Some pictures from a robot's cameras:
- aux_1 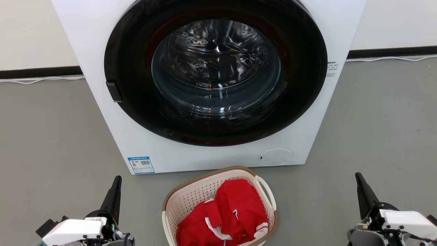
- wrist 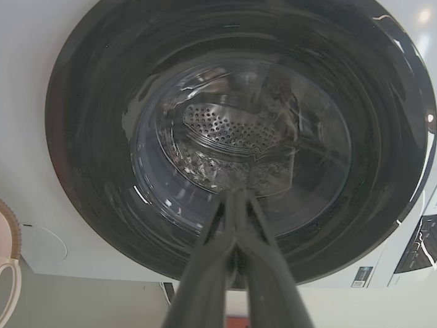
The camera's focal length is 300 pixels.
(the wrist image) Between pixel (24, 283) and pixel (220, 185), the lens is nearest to pixel (220, 185).
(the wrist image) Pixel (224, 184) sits 479 mm from the camera.
